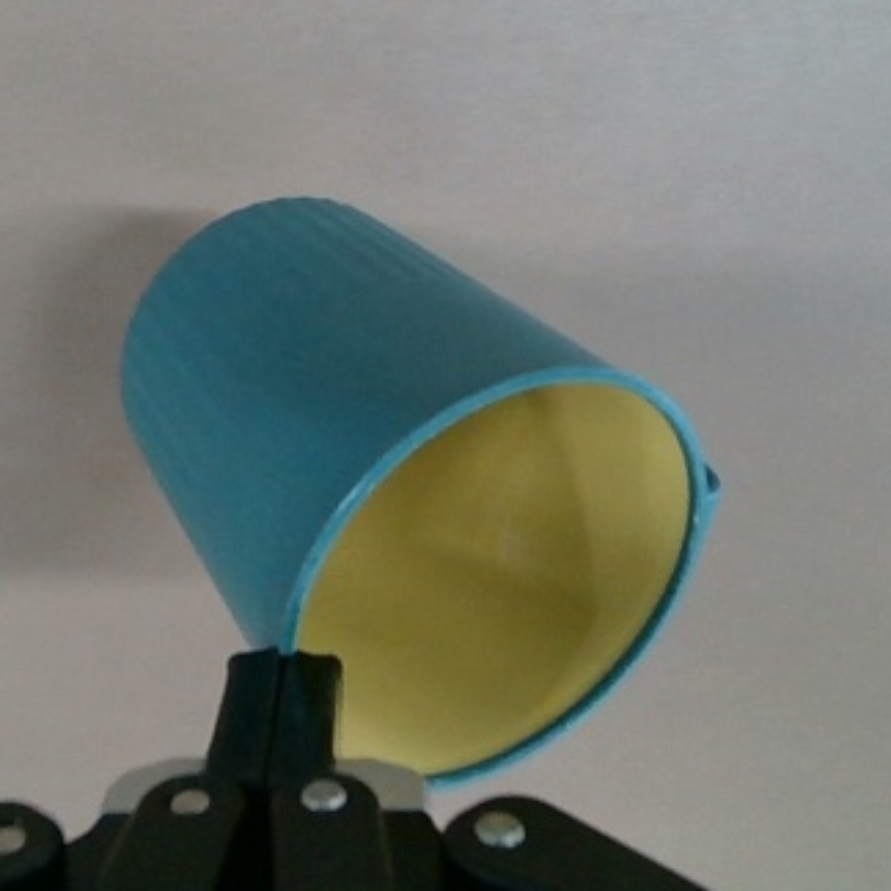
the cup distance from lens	235 millimetres.
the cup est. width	69 millimetres.
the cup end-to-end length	114 millimetres.
